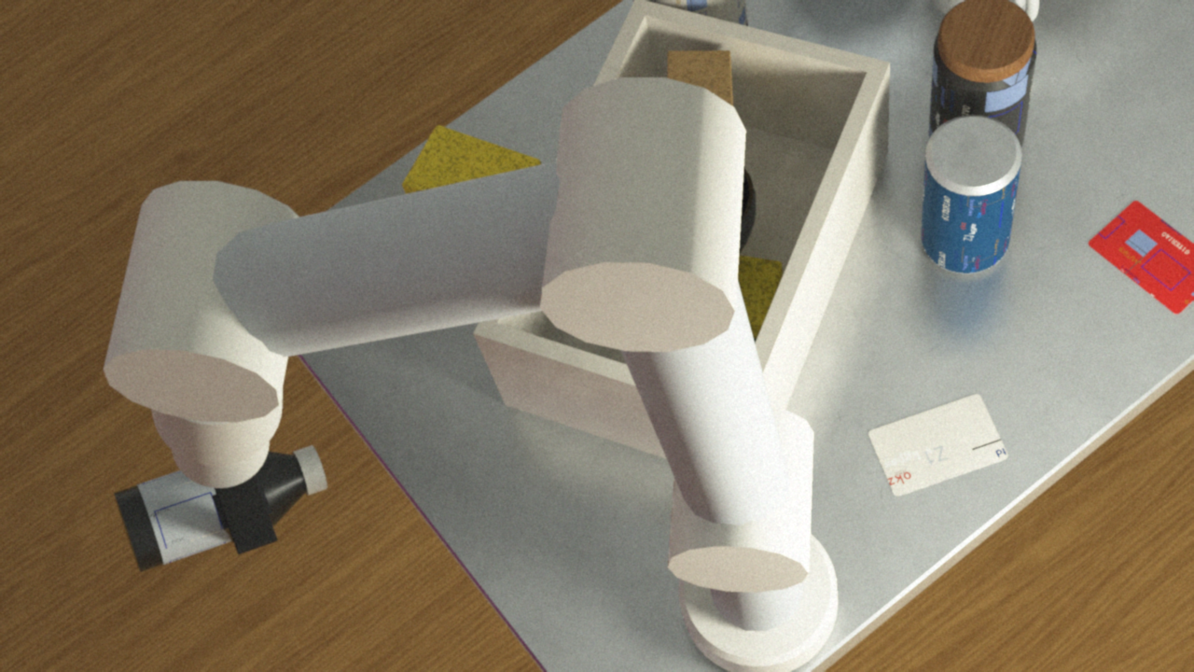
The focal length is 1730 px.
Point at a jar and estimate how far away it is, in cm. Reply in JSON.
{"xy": [983, 64], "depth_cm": 122.4}
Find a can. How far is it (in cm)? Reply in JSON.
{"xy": [969, 193], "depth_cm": 119.8}
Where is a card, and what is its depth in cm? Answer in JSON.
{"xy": [1149, 255], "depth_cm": 128.8}
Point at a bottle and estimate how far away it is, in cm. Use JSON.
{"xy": [191, 515], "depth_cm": 108.1}
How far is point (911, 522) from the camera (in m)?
1.222
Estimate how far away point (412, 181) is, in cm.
136.8
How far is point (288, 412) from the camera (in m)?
2.190
